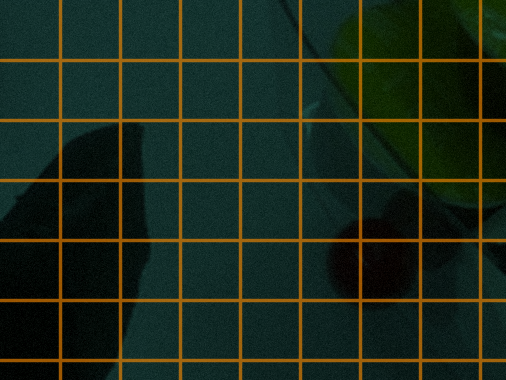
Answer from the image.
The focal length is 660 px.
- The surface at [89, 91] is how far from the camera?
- 31.5 cm
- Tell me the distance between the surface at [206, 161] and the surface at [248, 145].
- 2.0 cm
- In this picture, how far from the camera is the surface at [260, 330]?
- 25.8 cm
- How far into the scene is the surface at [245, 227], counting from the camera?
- 27.8 cm
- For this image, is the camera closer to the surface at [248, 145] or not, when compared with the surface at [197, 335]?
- Nope
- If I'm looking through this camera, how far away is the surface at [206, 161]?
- 29.4 cm
